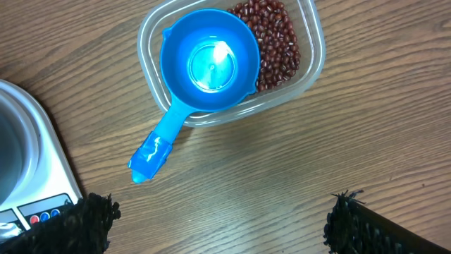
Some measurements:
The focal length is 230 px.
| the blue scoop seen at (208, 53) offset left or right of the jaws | left 15 millimetres |
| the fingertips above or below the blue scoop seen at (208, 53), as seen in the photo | below |
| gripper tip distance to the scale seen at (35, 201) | 300 millimetres |
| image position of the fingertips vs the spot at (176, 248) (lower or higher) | higher |
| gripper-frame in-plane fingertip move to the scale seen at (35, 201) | left 232 millimetres, then down 129 millimetres |
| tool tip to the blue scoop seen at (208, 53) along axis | 159 millimetres |
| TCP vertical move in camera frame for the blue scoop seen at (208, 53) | up |
